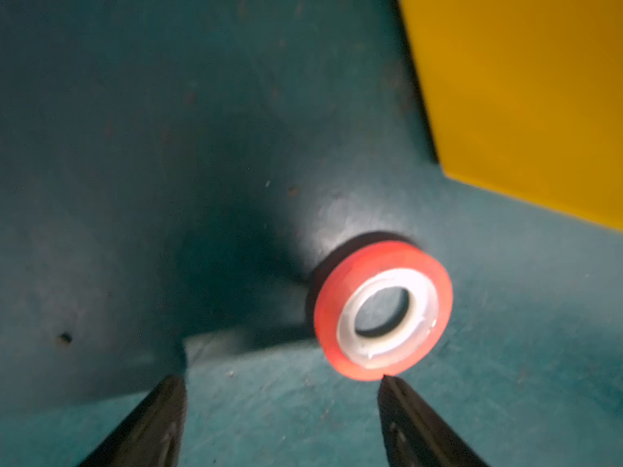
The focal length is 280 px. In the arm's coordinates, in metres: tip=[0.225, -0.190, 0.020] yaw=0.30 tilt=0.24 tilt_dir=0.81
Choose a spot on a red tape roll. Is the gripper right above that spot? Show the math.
Red tape roll: at (384, 261)
Where the gripper would land: (278, 370)
Error right in the image ≈ 0.033 m
Error up in the image ≈ 0.042 m
Image right, in the arm's axes = (cos(yaw), sin(yaw)) = (cos(0.30), sin(0.30)) = (0.955, 0.296)
Image up, in the arm's axes = (-sin(yaw), cos(yaw)) = (-0.296, 0.955)
Move = error right × image right + error up × image up = 0.033 × (0.955, 0.296) + 0.042 × (-0.296, 0.955) = (0.019, 0.050) m
New position = tip + move = (0.225, -0.190) + (0.019, 0.050) = (0.244, -0.140) m
Distance to move = √(0.019² + 0.050²) = 0.053 m
Lined up (within 0.02 m)? 0.053 ≥ 0.02, so no
